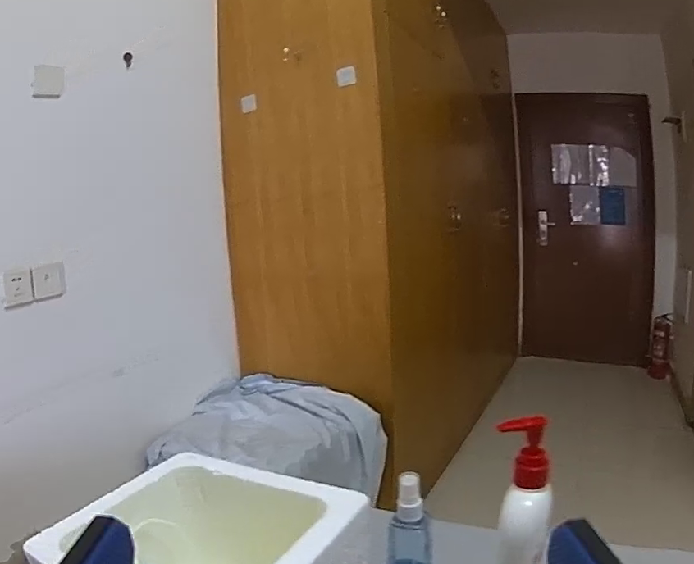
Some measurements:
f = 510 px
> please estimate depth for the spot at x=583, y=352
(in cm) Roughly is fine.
353 cm.
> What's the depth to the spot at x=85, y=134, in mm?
1200 mm.
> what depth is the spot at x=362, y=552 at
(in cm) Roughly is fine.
31 cm.
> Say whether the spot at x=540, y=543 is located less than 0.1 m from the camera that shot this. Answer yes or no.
No.
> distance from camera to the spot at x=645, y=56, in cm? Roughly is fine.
304 cm.
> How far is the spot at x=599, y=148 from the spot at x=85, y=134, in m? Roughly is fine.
3.36 m.
